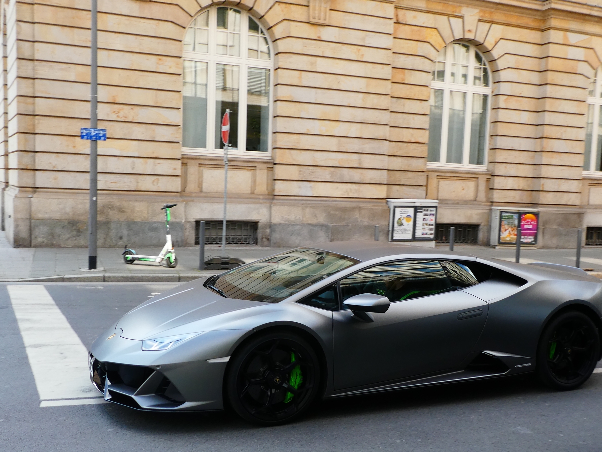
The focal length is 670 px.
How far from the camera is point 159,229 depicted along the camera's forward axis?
16639 millimetres

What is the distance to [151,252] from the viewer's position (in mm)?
15935

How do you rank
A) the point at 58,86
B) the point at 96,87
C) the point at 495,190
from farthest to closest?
1. the point at 495,190
2. the point at 58,86
3. the point at 96,87

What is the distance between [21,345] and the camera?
23.3 ft

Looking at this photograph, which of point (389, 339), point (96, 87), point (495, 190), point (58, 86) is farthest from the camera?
point (495, 190)

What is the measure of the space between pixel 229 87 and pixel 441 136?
262 inches

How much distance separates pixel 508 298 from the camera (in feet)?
18.3

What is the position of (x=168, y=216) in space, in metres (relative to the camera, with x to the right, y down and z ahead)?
(-2.56, -0.18, 13.24)

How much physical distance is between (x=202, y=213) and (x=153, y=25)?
4.67 meters

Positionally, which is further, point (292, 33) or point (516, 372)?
point (292, 33)

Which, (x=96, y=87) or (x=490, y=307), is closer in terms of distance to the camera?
(x=490, y=307)

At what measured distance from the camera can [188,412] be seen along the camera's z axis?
4.68 m

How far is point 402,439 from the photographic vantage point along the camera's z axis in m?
4.62

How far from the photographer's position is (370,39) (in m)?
18.4

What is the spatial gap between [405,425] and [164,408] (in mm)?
1740

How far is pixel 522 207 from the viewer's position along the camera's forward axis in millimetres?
20831

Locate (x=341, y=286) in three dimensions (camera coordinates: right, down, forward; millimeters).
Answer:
(313, 464, 5143)

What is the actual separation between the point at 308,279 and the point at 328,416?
1057 mm

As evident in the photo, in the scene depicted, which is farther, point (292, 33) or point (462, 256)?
point (292, 33)

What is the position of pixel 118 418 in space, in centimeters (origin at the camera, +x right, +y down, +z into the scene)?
(-133, 140, 492)

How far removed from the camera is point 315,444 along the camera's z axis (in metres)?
4.49

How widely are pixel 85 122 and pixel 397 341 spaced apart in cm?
1300

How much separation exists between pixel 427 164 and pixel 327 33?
4.93 metres
